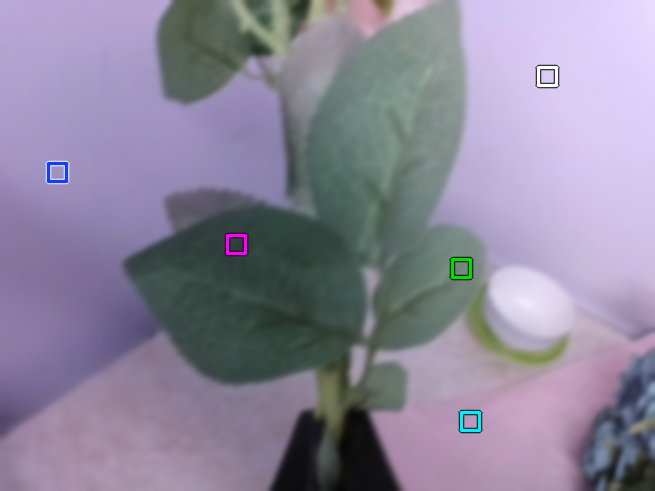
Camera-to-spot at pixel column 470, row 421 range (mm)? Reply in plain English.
Measured from the camera, the spot at pixel column 470, row 421 is 319mm away.
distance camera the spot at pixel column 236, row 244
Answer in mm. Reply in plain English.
The distance between the lens and the spot at pixel column 236, row 244 is 66mm.
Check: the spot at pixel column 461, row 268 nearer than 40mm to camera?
no
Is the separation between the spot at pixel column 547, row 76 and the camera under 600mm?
yes
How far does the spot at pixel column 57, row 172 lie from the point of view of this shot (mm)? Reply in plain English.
Judging by eye, the spot at pixel column 57, row 172 is 257mm from the camera.
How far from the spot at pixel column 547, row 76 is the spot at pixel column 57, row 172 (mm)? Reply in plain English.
The spot at pixel column 57, row 172 and the spot at pixel column 547, row 76 are 575mm apart.
